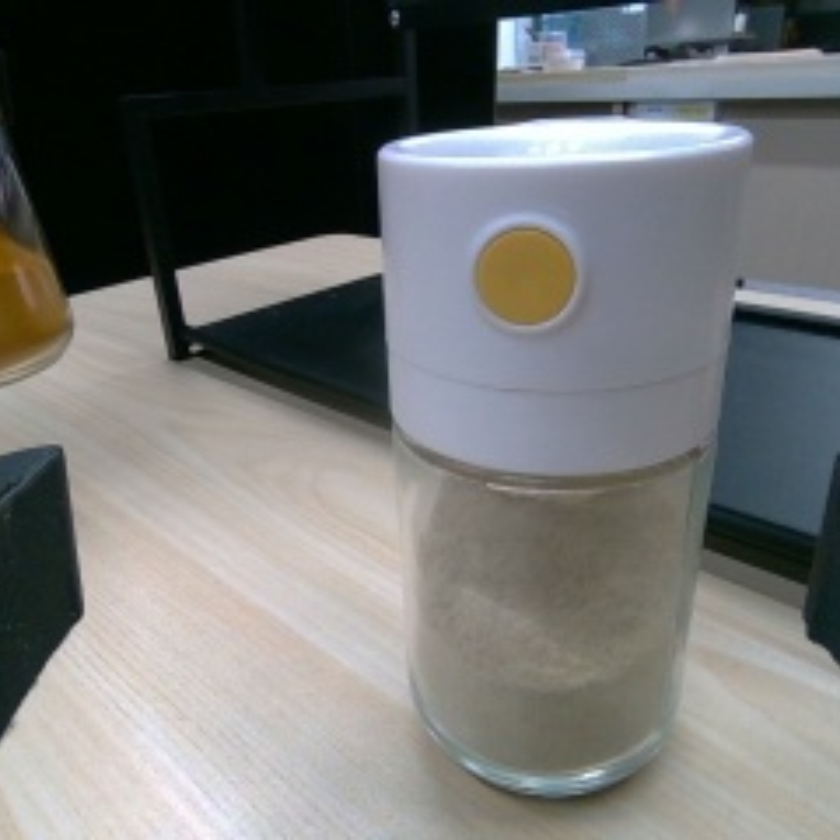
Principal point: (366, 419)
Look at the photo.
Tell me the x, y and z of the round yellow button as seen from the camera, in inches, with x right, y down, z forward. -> [1.0, -1.0, 4.8]
